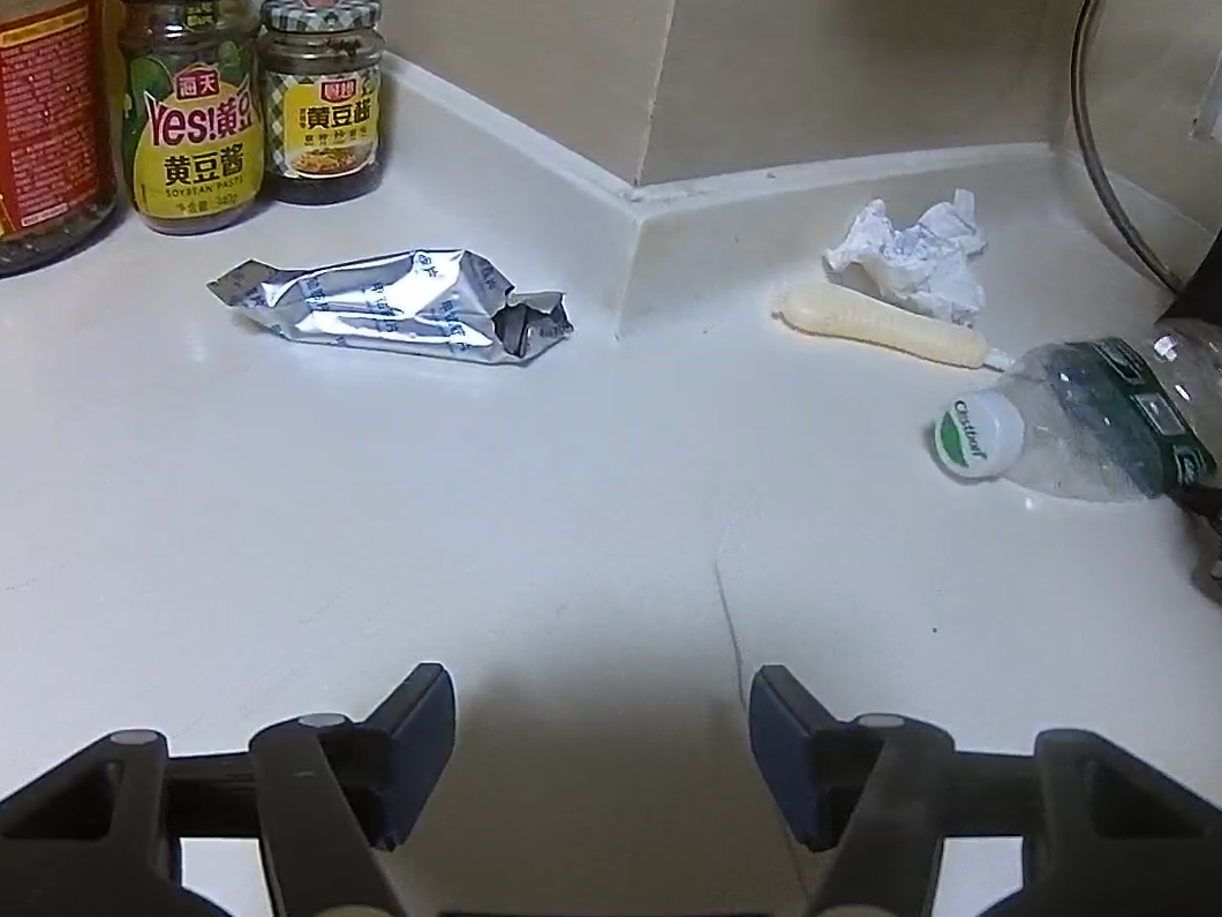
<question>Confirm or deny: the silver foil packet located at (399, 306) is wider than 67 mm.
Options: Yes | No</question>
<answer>No</answer>
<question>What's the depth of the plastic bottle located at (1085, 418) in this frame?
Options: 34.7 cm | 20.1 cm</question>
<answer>34.7 cm</answer>
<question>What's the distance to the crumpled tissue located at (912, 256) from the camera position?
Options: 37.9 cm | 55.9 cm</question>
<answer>37.9 cm</answer>
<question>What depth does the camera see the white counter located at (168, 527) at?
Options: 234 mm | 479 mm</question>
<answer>234 mm</answer>
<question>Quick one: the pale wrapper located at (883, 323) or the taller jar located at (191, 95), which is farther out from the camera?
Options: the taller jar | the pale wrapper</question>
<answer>the pale wrapper</answer>
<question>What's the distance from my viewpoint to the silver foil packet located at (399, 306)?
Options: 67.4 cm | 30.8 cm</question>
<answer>30.8 cm</answer>
